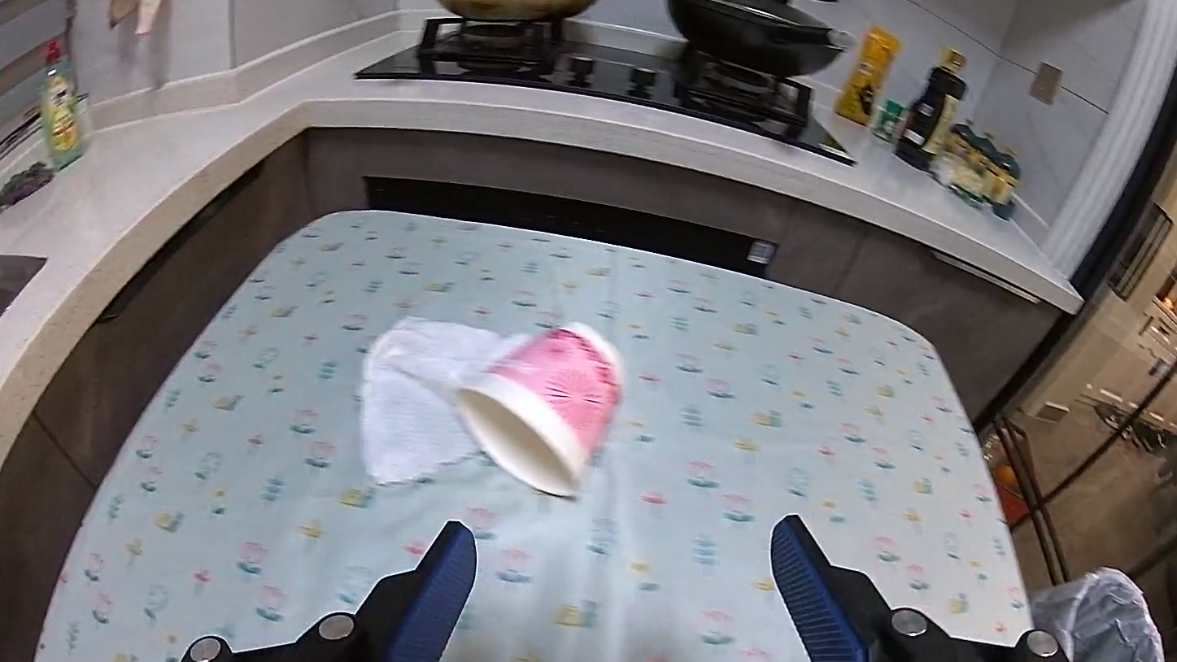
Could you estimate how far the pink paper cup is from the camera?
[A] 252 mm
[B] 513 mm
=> A
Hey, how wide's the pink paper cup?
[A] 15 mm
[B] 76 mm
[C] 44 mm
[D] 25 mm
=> B
